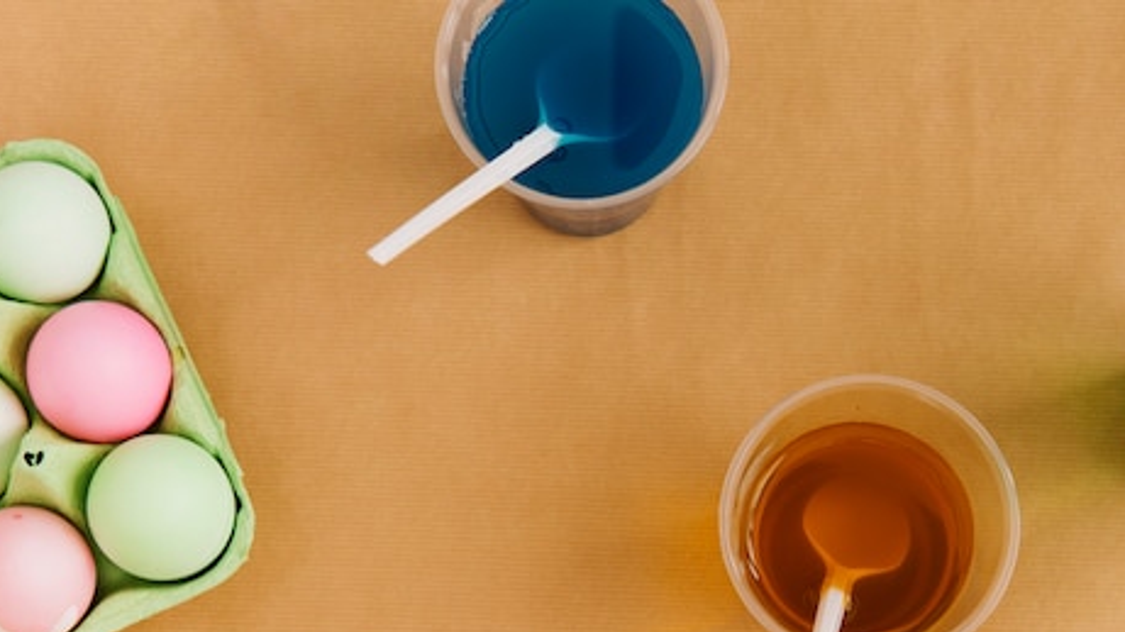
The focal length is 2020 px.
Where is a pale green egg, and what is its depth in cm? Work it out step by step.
Location: (159, 508)
Opposite edges: (96, 469), (225, 545)
Apparent span = √((225 - 96)² + (545 - 469)²) = 150 px
True span ≈ 4.2 cm
Distance from the camera = focal length × true span / apparent span = 2020 × 4.2 / 150 = 56.6 cm
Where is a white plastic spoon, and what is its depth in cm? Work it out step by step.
Location: (528, 147)
Opposite edges: (374, 259), (603, 71)
Apparent span = √((603 - 374)² + (259 - 71)²) = 296 px
True span ≈ 8.3 cm
Distance from the camera = focal length × true span / apparent span = 2020 × 8.3 / 296 = 56.6 cm
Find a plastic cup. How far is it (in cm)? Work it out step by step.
Location: (906, 474)
Opposite edges: (728, 469), (1013, 567)
Apparent span = √((1013 - 728)² + (567 - 469)²) = 301 px
True span ≈ 8.6 cm
Distance from the camera = focal length × true span / apparent span = 2020 × 8.6 / 301 = 57.7 cm
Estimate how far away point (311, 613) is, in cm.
60.1
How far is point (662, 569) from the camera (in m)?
0.603
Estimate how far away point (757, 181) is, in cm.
61.0
